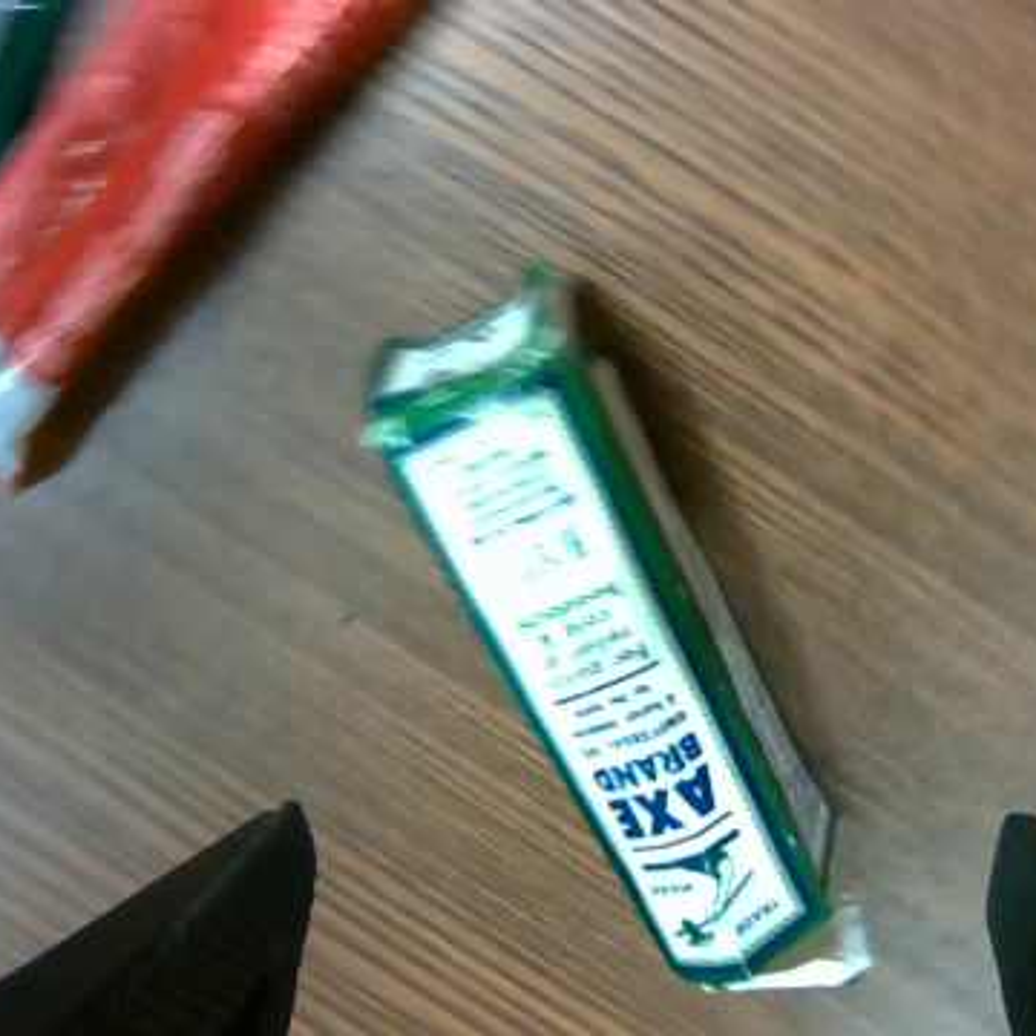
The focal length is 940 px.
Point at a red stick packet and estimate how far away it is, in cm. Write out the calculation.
Location: (208, 73)
Opposite edges: (39, 120), (182, 240)
Span in the image = √((182 − 39)² + (240 − 120)²) = 187 px
Physical span ≈ 2.7 cm
Depth = focal length × physical span ÷ span in the image = 940 × 2.7 ÷ 187 = 13.6 cm
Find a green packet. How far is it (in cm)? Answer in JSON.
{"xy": [502, 430], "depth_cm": 11.3}
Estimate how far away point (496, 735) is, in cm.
16.8
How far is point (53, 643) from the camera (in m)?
0.18
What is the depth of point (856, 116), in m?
0.13
